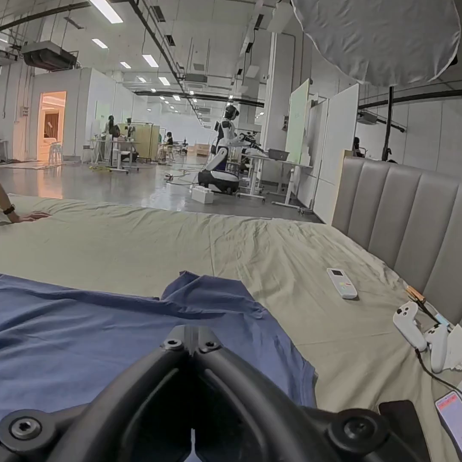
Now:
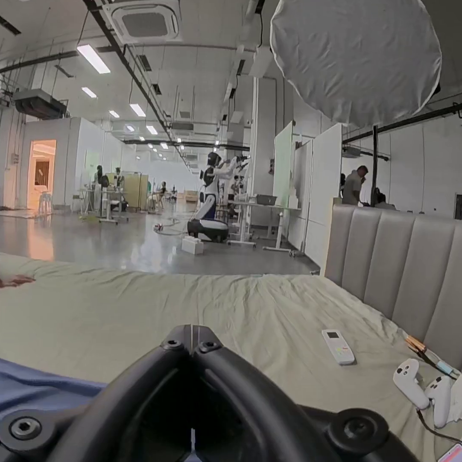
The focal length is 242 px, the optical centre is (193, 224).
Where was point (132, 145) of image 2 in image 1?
[144, 97]
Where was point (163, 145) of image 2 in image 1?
[175, 97]
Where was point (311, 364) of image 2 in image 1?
[316, 293]
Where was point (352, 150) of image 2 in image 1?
[368, 116]
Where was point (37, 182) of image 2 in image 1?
[47, 134]
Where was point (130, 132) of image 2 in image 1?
[141, 83]
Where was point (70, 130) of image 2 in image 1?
[81, 82]
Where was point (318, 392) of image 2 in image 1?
[322, 318]
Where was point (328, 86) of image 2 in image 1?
[346, 44]
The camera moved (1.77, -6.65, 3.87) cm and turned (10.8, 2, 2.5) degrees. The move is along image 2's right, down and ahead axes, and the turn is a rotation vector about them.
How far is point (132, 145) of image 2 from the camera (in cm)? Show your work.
Match in image 1: (144, 97)
Lens distortion: too large to triangulate
Depth ≈ 698.4 cm
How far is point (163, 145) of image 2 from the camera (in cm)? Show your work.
Match in image 1: (175, 97)
Lens distortion: too large to triangulate
Depth ≈ 702.9 cm
